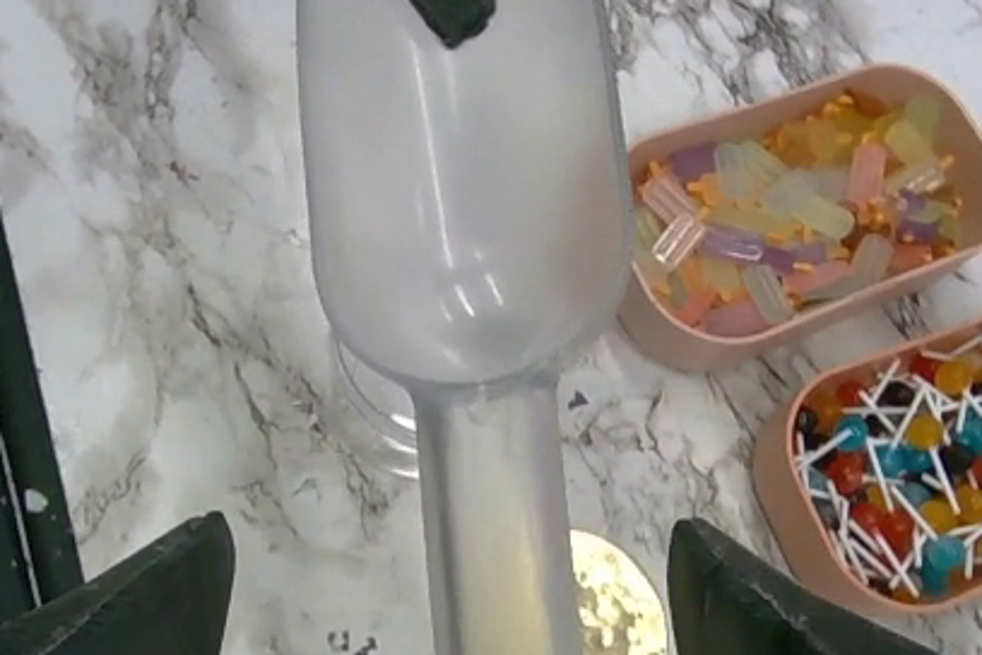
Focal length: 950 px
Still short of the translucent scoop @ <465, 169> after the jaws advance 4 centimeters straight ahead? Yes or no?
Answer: yes
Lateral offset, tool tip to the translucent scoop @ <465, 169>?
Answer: Roughly 0.3 centimeters right.
